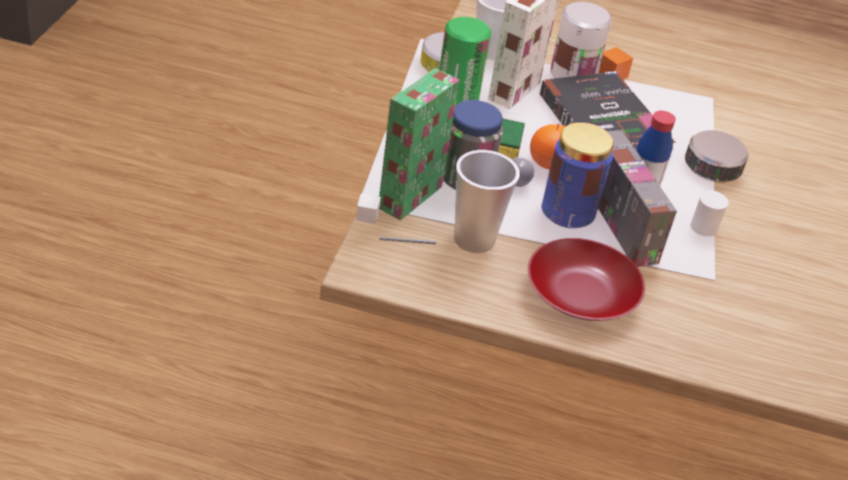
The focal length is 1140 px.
[request] What's the camera's distance to the spot at pixel 602,163, in centimetres? Round it. Reply in plain English.
[reply] It's roughly 143 cm from the lens.
[request] Need to know the nearer one: the spot at pixel 337,84 or the box at 417,143. Reply in plain English.
[reply] The box at 417,143 is closer to the camera.
[request] The jar at 577,175 — depth, in centimetres? Round it. Reply in plain English.
[reply] Roughly 143 cm from the viewpoint.
[request] Ranking the spot at pixel 793,276 and the spot at pixel 337,102 by distance from the camera, which comes out farther? Reply in plain English.
[reply] The spot at pixel 337,102 is the farther one.
[request] Let me know the depth of the bowl at 586,279. (Unit: centimetres) Round it. Reply in plain English.
[reply] Roughly 142 cm from the viewpoint.
[request] Say the depth of the spot at pixel 656,260. (Unit: centimetres) Round it. Reply in plain English.
[reply] Maybe 145 cm.
